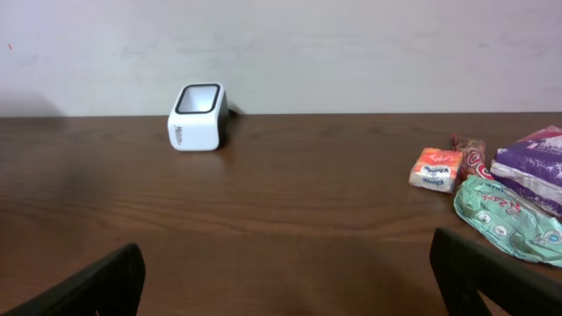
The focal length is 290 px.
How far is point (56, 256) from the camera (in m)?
0.317
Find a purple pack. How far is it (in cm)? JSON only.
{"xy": [525, 168], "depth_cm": 33.3}
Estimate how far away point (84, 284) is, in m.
0.069
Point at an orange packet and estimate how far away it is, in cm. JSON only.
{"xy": [434, 172], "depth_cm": 36.3}
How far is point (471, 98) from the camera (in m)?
0.556
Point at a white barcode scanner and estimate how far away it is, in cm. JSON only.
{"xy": [198, 119], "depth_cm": 47.7}
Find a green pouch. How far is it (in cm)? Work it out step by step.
Location: (523, 232)
Edges: (498, 246), (526, 201)
Size in pixels = √((526 − 498)² + (246 − 201)²) = 53 px
Real size ≈ 5.4 cm
Distance from the camera = focal length × real size / size in pixels = 290 × 5.4 / 53 = 29.5 cm
